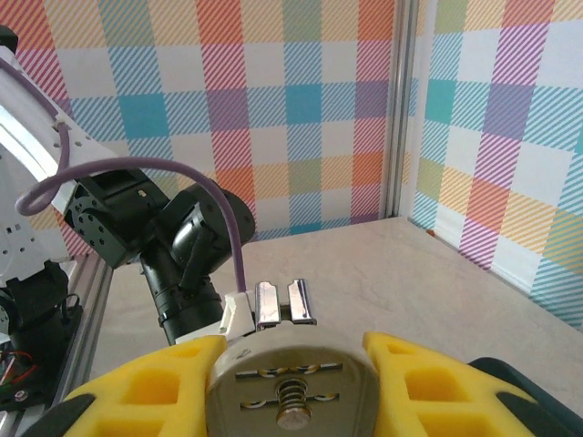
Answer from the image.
depth of the grey end plate @ (291,391)
I need it in centimeters.
Answer: approximately 7.3 cm
Between the grey end plate @ (291,391) and the surface at (139,408), how far is it, in centimeters?
Answer: approximately 2.9 cm
Please tell me the depth of the surface at (131,199) as seen from the camera. I need it in centimeters.
Answer: approximately 33.2 cm
how far is it the surface at (131,199) to the surface at (211,126)
I need it in centimeters.
Answer: approximately 49.2 cm
Which is the far one, the surface at (551,310) or the surface at (298,112)?
Answer: the surface at (298,112)
Tell me: the surface at (139,408) or the surface at (211,126), which is nearer the camera?
Answer: the surface at (139,408)
Tell me the distance between the surface at (50,370) and the surface at (551,310). I need it in centimeters.
Answer: approximately 77.7 cm
